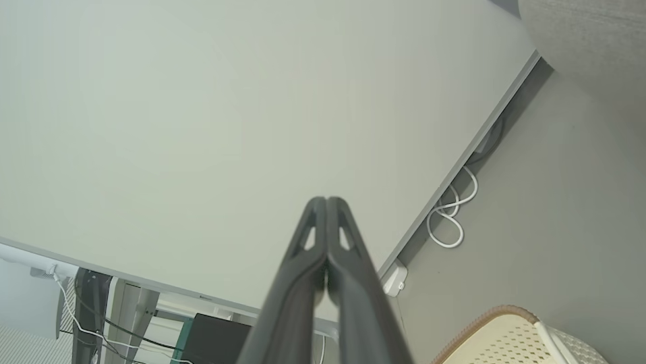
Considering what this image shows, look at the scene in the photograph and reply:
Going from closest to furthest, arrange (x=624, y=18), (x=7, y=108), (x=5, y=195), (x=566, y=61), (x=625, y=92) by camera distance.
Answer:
(x=624, y=18) → (x=625, y=92) → (x=566, y=61) → (x=7, y=108) → (x=5, y=195)

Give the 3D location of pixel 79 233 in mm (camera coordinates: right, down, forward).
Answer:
(-595, 125, 795)

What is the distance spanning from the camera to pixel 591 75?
0.926 feet

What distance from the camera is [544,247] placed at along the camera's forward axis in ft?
1.847

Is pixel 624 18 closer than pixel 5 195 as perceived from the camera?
Yes

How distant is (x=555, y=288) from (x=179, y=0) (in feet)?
2.604

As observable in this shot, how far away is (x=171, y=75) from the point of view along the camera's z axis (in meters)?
0.627

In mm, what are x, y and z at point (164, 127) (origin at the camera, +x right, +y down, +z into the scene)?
(-324, -111, 676)

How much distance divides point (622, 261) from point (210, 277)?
0.870 metres

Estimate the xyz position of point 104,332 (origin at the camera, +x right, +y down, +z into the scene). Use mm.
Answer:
(-726, 500, 1068)

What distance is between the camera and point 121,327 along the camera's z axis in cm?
111.5

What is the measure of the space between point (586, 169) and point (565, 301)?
0.225 m

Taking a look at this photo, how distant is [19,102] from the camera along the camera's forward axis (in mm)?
634

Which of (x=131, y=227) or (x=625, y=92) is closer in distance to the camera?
(x=625, y=92)

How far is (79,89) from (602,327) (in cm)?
96.2

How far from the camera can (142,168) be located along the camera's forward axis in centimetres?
72.0

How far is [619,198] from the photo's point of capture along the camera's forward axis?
1.554ft

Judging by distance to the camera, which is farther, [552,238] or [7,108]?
[7,108]

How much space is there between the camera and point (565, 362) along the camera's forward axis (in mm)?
318

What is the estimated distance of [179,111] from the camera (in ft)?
2.172

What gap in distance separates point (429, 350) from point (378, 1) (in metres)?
0.733

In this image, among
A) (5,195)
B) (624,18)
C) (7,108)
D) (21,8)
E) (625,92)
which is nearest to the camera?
(624,18)

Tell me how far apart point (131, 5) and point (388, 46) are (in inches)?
18.06
